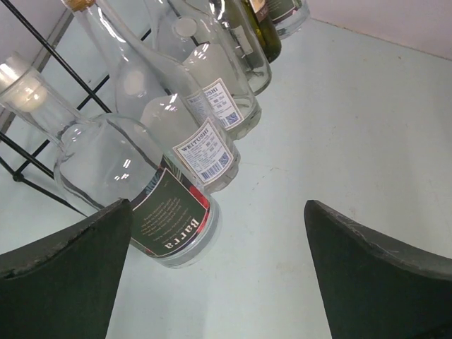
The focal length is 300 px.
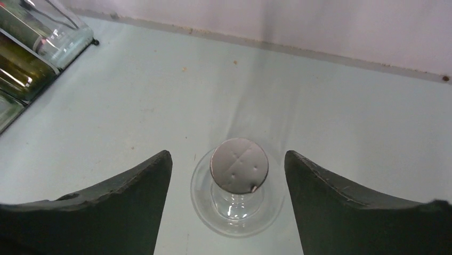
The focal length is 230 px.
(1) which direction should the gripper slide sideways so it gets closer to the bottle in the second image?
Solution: left
